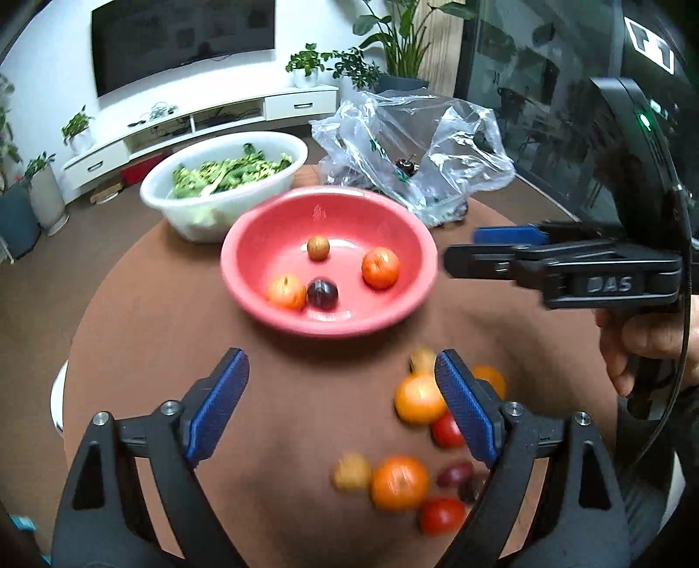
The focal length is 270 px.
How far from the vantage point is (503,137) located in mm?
1993

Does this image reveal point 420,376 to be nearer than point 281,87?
Yes

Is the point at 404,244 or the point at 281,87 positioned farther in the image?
the point at 281,87

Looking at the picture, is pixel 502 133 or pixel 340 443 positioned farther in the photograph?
pixel 502 133

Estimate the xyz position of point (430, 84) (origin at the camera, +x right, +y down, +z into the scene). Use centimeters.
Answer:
(79.6, -175.4, 185.6)

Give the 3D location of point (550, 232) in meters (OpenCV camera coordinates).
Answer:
(0.148, -0.034, 0.147)

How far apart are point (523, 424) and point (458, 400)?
2.9cm

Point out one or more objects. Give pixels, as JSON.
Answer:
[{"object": "dark round housing", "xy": [647, 109]}]

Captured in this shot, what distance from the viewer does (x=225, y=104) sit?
1.331 metres

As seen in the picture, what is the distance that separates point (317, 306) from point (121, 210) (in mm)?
1714

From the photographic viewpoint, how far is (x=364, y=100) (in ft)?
1.040

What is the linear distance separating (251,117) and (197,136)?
0.399 metres

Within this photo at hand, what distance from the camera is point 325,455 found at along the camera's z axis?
6.57 inches

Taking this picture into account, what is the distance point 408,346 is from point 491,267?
12.8 cm

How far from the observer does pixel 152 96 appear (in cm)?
120.0

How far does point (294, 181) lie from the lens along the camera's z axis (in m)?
0.424

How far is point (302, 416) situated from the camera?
18.7cm

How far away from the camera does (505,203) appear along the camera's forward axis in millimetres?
1417
